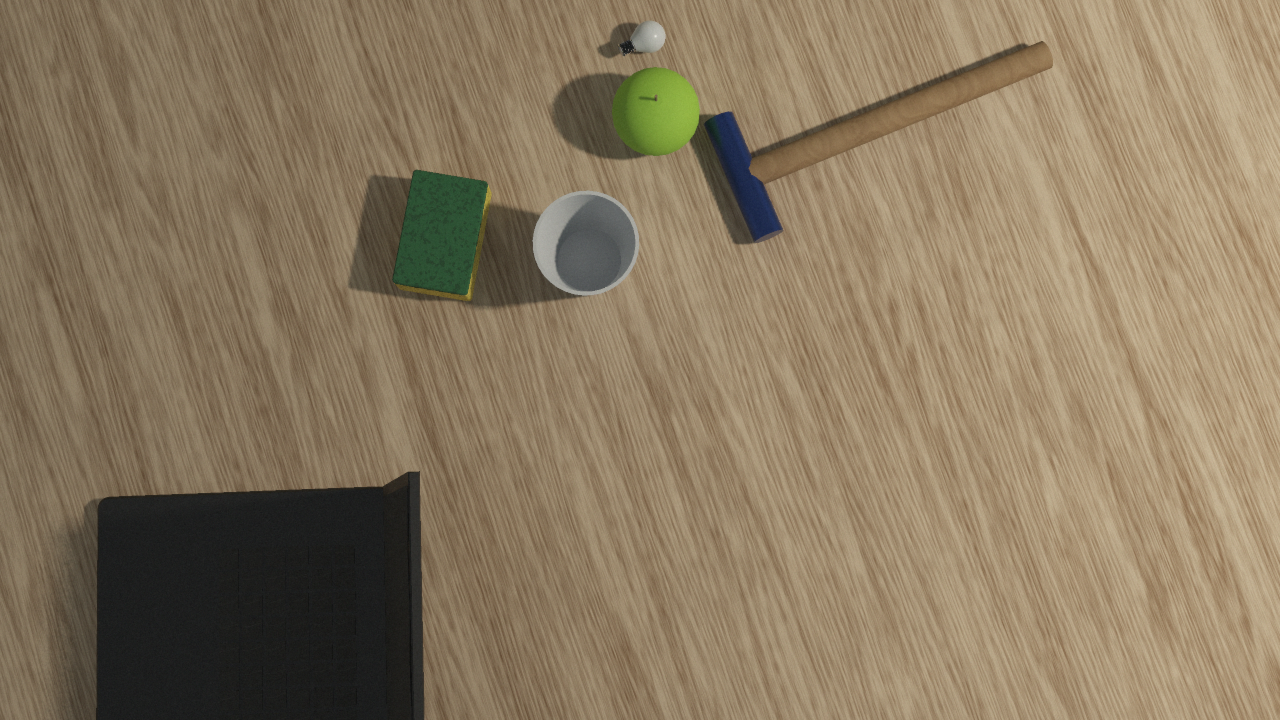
How distant is the hammer at (853, 132) from the surface at (237, 254)?

0.53 metres

What depth would a depth sensor at the camera report for the surface at (172, 614)?

1.20 metres

Say the depth of the bulb at (644, 39).

1.25 metres

Report the depth value at the hammer at (853, 132).

1.23 metres

Can you tell how far the surface at (1274, 327) is from the camera?

1.24 metres

